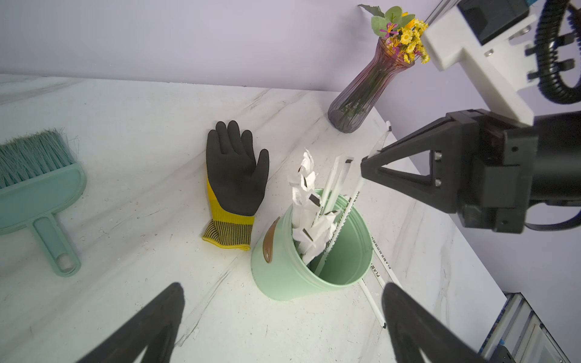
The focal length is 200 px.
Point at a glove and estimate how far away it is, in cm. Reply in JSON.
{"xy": [237, 177], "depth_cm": 37.1}
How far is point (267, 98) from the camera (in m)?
0.535
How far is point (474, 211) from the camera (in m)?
0.144
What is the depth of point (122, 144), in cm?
33.4
